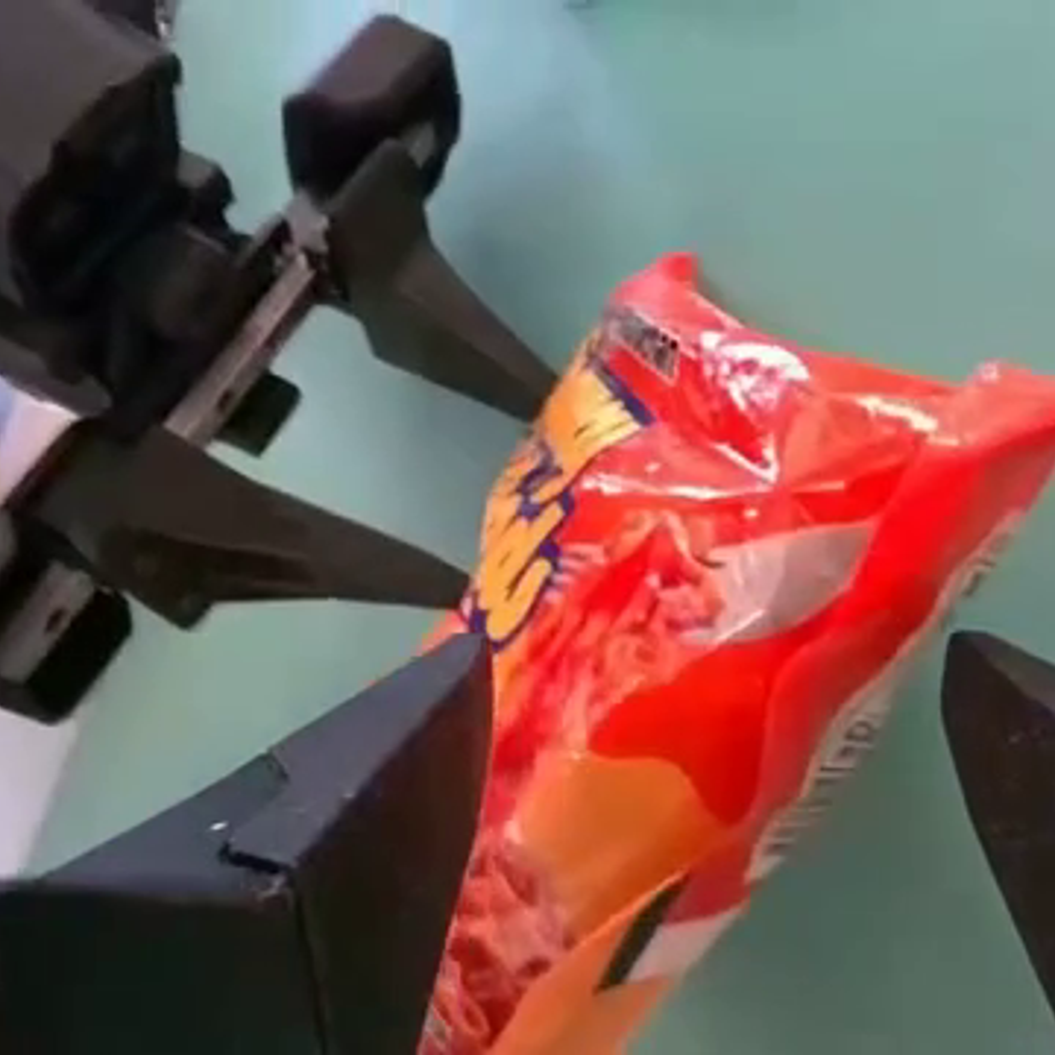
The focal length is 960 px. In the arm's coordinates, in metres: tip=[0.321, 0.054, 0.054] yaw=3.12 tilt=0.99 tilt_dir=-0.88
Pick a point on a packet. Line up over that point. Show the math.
Packet: pixel (763, 493)
Going straight down, the gripper lands at: (774, 695)
Gap right in the image: about -0.002 m
Gap up in the image: about 0.026 m
Image right, in the arm's axes = (cos(yaw), sin(yaw)) = (cos(3.12), sin(3.12)) = (-1.000, 0.022)
Image up, in the arm's axes = (-sin(yaw), cos(yaw)) = (-0.022, -1.000)
Move = gap right * image right + gap up * image up = -0.002 * (-1.000, 0.022) + 0.026 * (-0.022, -1.000) = (0.001, -0.026) m
Target = tip + move = (0.321, 0.054) + (0.001, -0.026) = (0.322, 0.028) m
Length of the move = sqrt(0.001^2 + (-0.026)^2) = 0.026 m
Lined up to begin with (within 0.02 m)? 0.026 >= 0.02, so no
